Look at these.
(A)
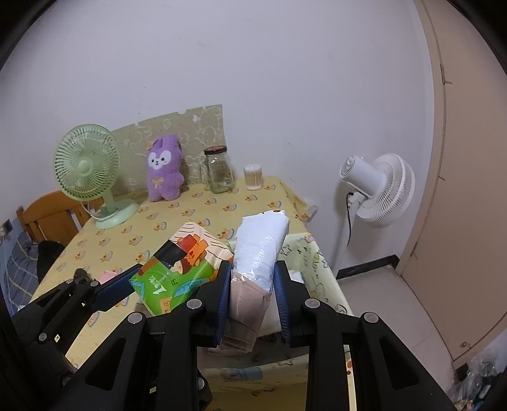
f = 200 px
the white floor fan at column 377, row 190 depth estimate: 56.8 cm.
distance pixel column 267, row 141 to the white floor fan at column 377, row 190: 42.3 cm.
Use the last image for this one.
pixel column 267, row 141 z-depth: 65.8 cm.
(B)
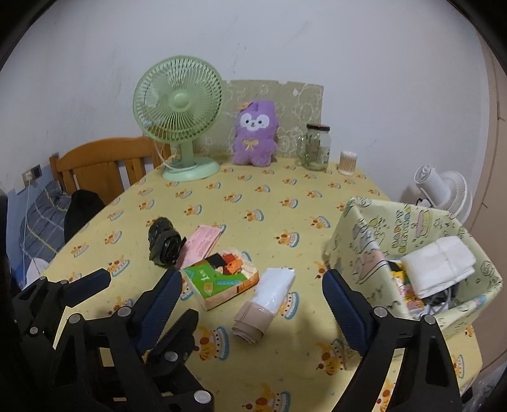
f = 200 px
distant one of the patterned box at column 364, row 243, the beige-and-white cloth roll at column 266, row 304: The beige-and-white cloth roll.
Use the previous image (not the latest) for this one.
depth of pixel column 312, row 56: 49.5 cm.
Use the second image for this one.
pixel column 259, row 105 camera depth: 55.4 cm.
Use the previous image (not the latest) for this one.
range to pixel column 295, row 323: 7.1 cm.
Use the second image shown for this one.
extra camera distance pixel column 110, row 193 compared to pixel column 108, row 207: 41.6 cm.
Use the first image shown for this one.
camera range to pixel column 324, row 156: 70.0 cm.
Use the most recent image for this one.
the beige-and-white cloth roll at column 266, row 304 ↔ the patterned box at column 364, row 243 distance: 10.8 cm.
